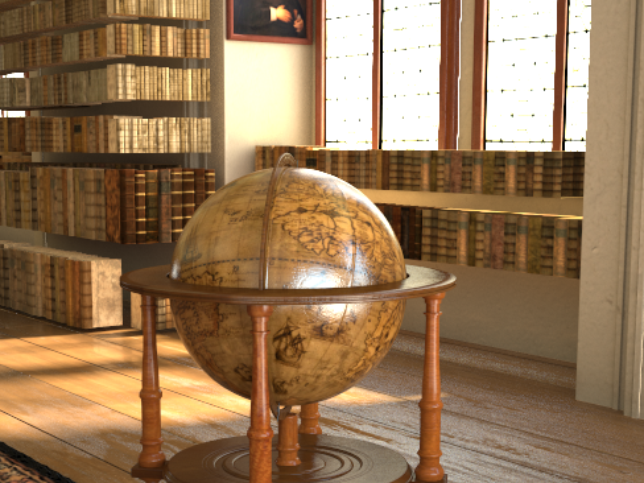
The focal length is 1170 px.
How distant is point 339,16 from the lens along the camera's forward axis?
9927mm

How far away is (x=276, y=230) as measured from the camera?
161 inches

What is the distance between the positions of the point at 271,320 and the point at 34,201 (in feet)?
23.4

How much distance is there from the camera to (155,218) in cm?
937

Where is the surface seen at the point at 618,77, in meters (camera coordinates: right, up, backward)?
(1.62, 0.89, -6.53)

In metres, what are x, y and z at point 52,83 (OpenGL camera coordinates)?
(-2.38, 1.39, -10.39)

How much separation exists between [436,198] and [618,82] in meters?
2.71

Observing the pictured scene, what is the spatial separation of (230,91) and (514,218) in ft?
10.4

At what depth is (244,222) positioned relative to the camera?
4131 mm

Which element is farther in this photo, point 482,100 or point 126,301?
point 126,301

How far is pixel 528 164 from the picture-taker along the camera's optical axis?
7.43 meters

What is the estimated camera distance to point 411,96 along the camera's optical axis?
9251mm

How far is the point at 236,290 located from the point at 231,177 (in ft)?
19.6

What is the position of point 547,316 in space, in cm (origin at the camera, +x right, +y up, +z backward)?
(157, -52, -822)

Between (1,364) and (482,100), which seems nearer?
(1,364)

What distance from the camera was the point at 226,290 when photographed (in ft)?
13.0

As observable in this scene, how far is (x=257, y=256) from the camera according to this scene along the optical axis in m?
4.06

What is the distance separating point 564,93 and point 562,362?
5.98 feet

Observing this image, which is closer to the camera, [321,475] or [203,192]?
[321,475]

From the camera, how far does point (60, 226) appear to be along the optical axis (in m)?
10.3

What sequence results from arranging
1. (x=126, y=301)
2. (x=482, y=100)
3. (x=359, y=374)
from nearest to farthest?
1. (x=359, y=374)
2. (x=482, y=100)
3. (x=126, y=301)

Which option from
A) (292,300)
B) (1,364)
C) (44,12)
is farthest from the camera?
(44,12)

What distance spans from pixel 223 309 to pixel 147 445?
2.72ft
